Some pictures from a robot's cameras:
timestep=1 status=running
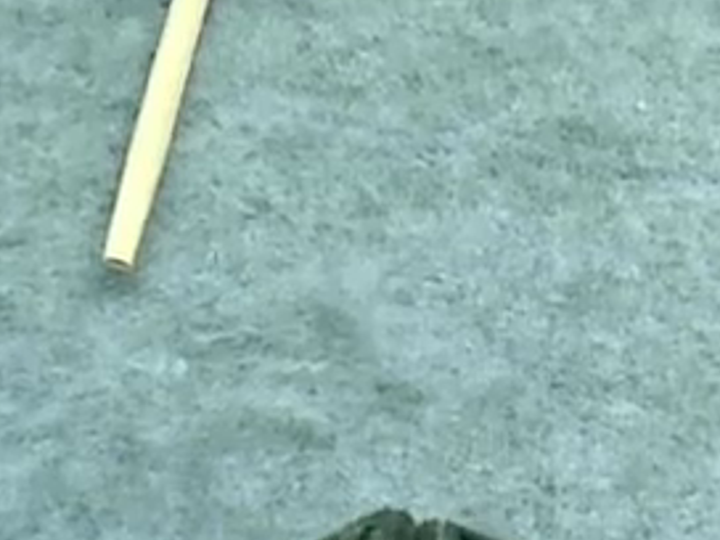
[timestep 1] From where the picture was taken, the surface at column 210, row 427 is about 7in away.
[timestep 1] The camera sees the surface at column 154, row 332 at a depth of 7in.
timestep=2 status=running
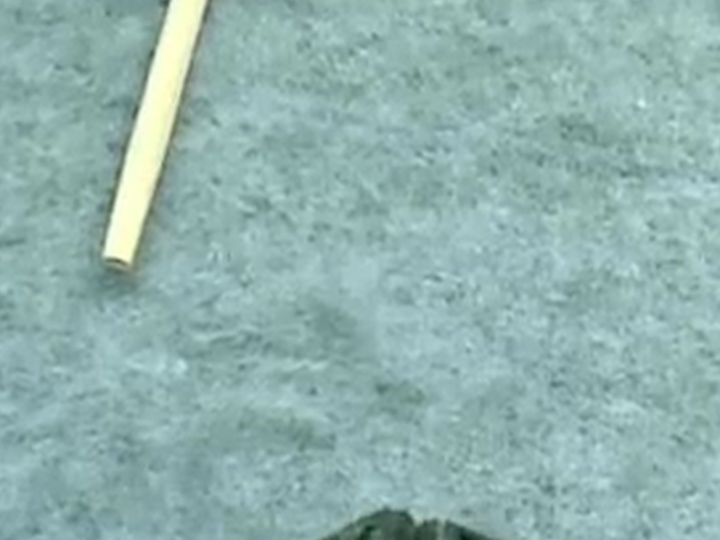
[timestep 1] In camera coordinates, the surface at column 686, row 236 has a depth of 8in.
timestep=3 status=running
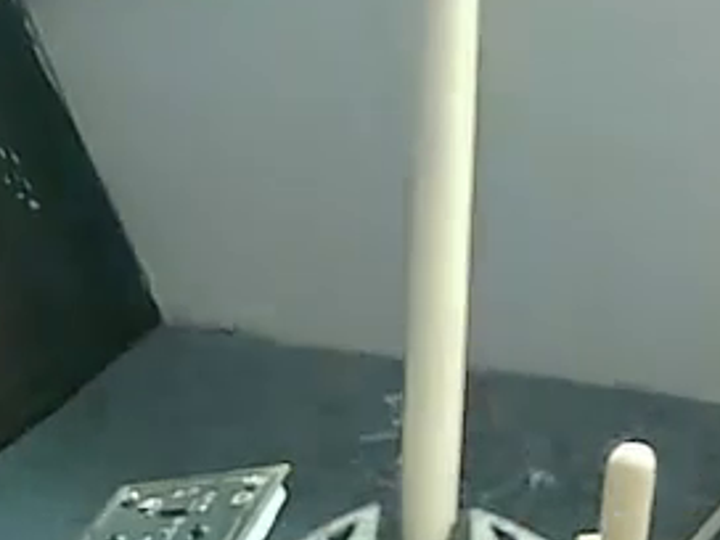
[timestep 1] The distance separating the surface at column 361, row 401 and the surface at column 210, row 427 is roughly 1in.
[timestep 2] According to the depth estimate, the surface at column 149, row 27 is 8in from the camera.
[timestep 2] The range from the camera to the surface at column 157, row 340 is 7in.
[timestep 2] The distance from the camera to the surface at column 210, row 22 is 8in.
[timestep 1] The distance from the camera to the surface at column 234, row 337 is 7in.
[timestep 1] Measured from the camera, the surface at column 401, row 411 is 7in away.
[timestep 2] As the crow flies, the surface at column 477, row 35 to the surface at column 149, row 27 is 2in.
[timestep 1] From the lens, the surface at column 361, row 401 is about 7in away.
